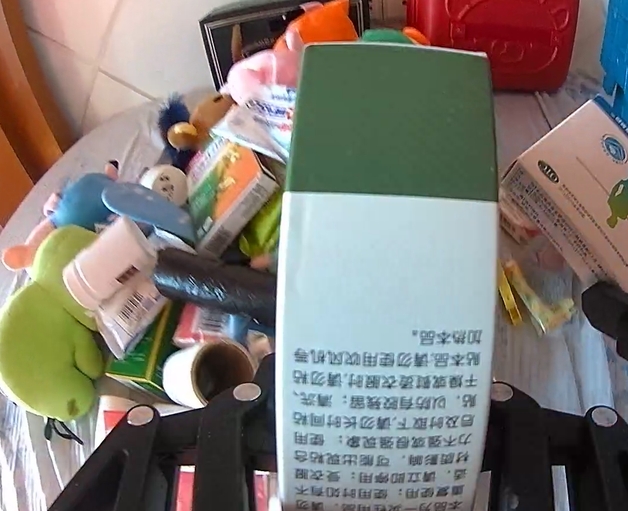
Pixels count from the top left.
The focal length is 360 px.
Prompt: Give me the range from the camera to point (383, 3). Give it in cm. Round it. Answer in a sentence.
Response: It's 55 cm away.

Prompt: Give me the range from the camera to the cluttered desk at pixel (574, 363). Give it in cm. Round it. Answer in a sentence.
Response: It's 24 cm away.

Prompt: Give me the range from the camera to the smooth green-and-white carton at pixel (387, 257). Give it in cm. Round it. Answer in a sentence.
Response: It's 6 cm away.

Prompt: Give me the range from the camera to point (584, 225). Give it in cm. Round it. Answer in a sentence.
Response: It's 9 cm away.

